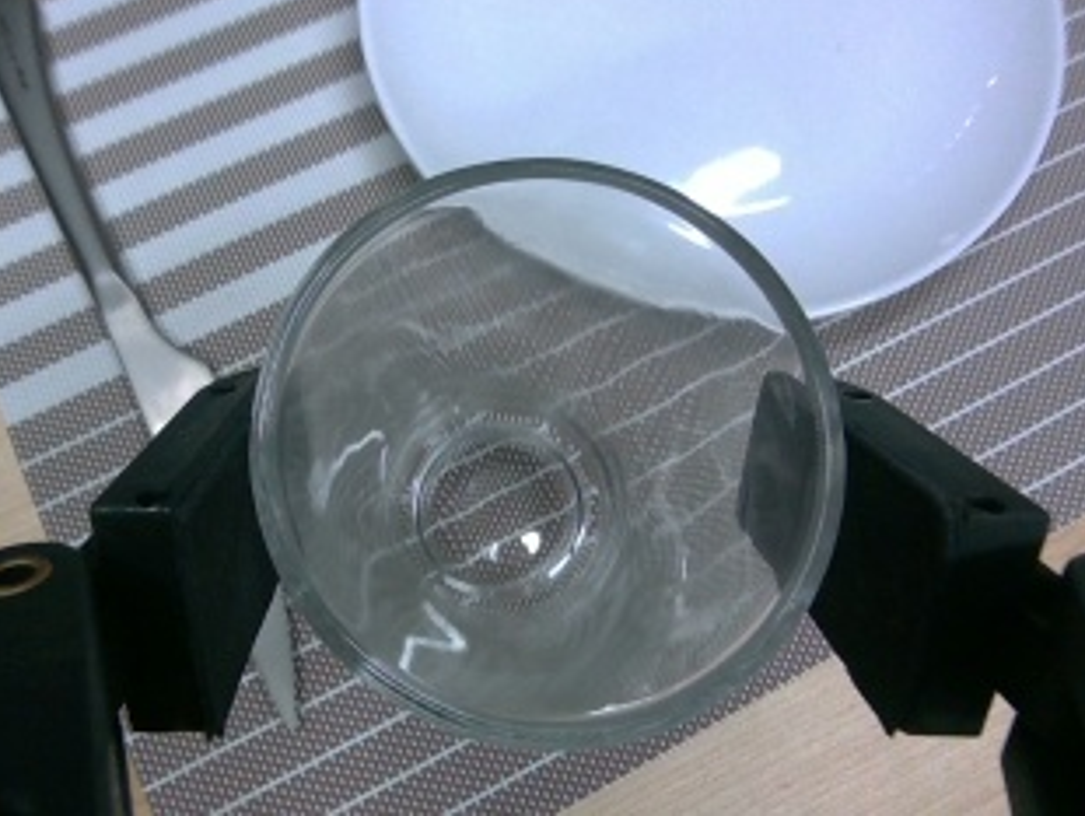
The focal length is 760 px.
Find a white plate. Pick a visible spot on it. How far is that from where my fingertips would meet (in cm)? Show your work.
Where the fingertips would meet: at (523, 446), depth ≈ 11.4 cm
White plate: at (831, 103), depth ≈ 22.1 cm
Forward = object depth − fingertip depth = 22.1 − 11.4 = 10.7 cm
Right of the fingertips ≈ 9.9 cm
Down from the fingertips ≈ -9.3 cm
Distance = √(forward² + right² + down²) = √(10.7² + 9.9² + (-9.3)²) = 17.3 cm
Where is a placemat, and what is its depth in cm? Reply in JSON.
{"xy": [1034, 351], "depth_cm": 21.0}
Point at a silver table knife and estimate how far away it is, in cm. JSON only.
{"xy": [166, 372], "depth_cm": 20.7}
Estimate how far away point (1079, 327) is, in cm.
21.2
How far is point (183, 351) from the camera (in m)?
0.208
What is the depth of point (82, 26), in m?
0.233
